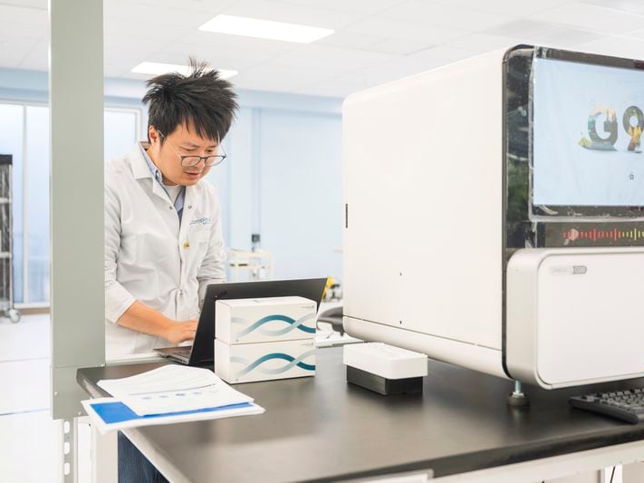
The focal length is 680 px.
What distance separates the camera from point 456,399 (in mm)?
1039

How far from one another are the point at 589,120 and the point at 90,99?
0.88m

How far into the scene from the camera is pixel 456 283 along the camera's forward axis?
103cm

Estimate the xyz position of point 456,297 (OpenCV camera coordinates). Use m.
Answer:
(0.20, 0.08, 1.03)

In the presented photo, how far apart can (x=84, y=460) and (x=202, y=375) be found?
74.1 inches

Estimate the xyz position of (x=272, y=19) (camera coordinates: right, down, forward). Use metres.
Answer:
(-0.35, -1.55, 4.73)

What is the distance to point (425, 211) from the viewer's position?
1.11m

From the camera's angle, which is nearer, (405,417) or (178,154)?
(405,417)

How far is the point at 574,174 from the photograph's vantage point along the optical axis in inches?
39.4

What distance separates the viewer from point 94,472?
1183 millimetres

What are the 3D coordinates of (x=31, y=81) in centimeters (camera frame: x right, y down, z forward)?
(-285, -157, 664)

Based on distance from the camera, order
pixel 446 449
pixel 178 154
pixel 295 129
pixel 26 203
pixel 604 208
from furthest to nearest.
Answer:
1. pixel 295 129
2. pixel 26 203
3. pixel 178 154
4. pixel 604 208
5. pixel 446 449

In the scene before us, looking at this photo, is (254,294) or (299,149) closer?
(254,294)

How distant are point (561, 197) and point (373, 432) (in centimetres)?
43

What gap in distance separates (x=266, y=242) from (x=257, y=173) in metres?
0.82

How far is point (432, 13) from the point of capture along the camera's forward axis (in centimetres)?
458

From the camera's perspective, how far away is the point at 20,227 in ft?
22.8

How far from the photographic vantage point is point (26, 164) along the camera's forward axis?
6.93 metres

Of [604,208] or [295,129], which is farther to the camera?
[295,129]

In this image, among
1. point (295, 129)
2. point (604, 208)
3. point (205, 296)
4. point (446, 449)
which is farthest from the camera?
point (295, 129)

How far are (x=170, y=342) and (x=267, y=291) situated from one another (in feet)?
1.51

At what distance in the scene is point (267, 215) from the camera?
808 centimetres

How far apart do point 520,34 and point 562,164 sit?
444cm
